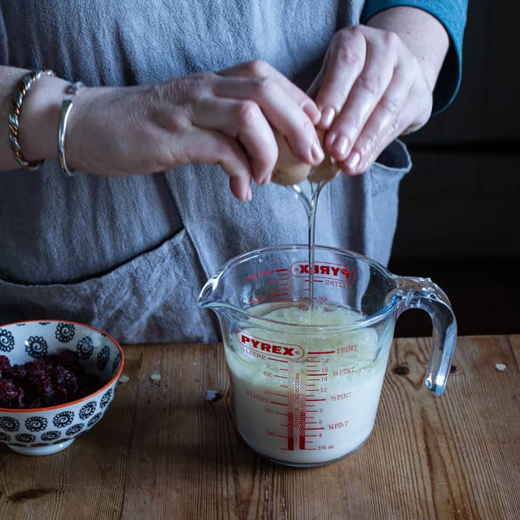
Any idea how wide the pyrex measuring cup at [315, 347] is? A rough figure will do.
136 millimeters
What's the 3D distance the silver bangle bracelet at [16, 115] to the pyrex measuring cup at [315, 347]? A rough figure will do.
232 millimeters
